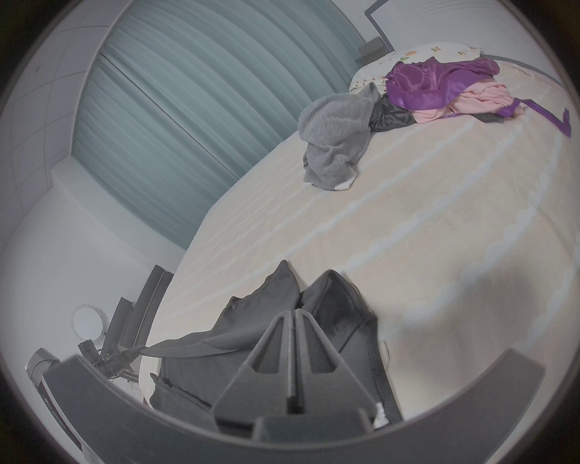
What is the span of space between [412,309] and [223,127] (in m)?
1.610

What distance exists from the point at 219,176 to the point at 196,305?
4.686 ft

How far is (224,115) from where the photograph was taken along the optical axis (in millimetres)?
1100

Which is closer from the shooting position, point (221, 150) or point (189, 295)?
point (189, 295)

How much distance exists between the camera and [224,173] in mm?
1461

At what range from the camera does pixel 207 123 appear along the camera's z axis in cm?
112.6

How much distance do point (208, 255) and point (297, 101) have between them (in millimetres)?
1340

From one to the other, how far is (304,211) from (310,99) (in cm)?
132.7

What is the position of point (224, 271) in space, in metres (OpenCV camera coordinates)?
(-0.160, 0.097, 0.362)

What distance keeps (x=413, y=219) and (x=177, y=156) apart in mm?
1881

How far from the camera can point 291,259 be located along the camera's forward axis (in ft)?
0.768

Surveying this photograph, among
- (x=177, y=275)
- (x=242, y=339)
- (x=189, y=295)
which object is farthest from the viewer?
(x=177, y=275)

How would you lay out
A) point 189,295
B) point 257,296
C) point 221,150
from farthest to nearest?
1. point 221,150
2. point 189,295
3. point 257,296

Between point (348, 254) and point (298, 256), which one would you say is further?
point (298, 256)

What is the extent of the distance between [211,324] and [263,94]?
4.962 ft

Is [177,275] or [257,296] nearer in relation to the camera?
[257,296]

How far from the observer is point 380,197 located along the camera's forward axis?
0.188m

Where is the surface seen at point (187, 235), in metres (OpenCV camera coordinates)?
(-1.492, 0.053, 2.043)

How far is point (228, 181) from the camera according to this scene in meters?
1.513

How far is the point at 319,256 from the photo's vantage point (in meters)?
0.202

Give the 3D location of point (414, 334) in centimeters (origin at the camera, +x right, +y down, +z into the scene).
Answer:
(9.7, 7.9, 8.7)

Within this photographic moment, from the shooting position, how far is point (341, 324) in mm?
127

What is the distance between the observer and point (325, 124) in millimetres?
255
